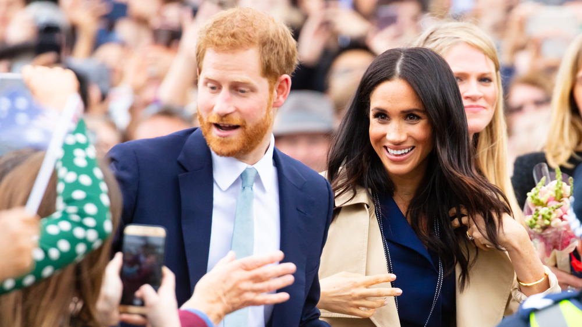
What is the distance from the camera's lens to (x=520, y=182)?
8.51 m

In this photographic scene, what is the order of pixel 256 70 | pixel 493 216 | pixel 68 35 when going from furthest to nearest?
pixel 68 35 → pixel 493 216 → pixel 256 70

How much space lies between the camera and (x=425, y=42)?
27.6 ft

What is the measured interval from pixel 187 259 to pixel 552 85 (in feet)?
29.7

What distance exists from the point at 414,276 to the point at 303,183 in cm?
99

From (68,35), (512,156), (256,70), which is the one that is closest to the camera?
(256,70)

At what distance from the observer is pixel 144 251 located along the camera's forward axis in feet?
13.6

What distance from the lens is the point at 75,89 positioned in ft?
14.0

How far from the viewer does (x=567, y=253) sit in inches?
294

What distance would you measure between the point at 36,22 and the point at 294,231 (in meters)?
9.57

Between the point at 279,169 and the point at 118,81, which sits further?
the point at 118,81

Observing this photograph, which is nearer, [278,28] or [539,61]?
[278,28]

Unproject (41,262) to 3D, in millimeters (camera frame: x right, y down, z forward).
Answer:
(-656, 260, 3516)

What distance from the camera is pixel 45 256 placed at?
139 inches

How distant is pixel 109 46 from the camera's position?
15828mm

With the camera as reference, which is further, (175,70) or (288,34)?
(175,70)

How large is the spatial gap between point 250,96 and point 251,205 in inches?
17.6

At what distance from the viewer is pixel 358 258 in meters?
6.72

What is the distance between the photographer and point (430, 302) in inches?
259

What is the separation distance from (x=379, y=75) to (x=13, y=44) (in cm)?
754

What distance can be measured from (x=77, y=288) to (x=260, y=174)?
1811 millimetres

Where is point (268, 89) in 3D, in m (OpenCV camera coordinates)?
(-0.10, -0.31, 5.65)

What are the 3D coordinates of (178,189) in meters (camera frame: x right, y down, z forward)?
(-0.45, 0.11, 5.42)
